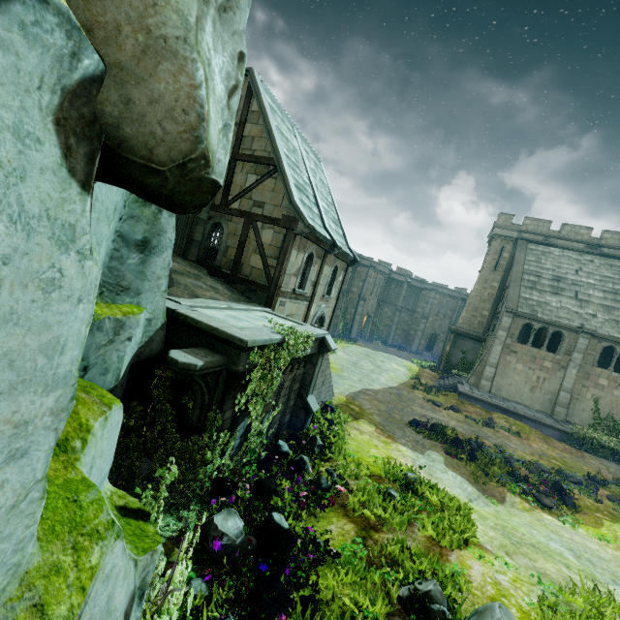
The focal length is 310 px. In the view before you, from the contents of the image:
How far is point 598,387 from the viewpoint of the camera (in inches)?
869

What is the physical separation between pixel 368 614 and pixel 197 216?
46.1 ft

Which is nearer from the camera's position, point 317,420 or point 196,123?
point 196,123

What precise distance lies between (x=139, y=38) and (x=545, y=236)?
114 ft

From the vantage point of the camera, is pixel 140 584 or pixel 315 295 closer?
pixel 140 584

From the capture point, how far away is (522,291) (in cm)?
2533

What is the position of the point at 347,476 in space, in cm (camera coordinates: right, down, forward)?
(104, 464, 866)

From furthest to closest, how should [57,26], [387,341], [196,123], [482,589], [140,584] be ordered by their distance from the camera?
[387,341]
[482,589]
[140,584]
[196,123]
[57,26]

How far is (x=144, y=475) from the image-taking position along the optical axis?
22.8ft

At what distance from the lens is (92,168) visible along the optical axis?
7.64 feet

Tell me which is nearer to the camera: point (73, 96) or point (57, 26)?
point (57, 26)

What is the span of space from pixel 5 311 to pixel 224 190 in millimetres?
13412

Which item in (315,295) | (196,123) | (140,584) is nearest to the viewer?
(196,123)

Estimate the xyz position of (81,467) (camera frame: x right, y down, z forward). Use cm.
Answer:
(-252, 174, 342)

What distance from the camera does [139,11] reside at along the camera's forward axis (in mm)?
2246

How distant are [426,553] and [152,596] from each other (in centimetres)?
495

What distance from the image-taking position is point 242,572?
5.29 metres

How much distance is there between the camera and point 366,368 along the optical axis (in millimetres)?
25141

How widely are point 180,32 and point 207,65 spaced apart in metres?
0.32

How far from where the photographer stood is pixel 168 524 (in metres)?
6.33

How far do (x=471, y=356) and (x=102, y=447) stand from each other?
104 feet

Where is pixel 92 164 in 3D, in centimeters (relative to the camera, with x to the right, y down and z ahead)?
(-163, -109, 232)

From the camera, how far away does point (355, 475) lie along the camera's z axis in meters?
8.67
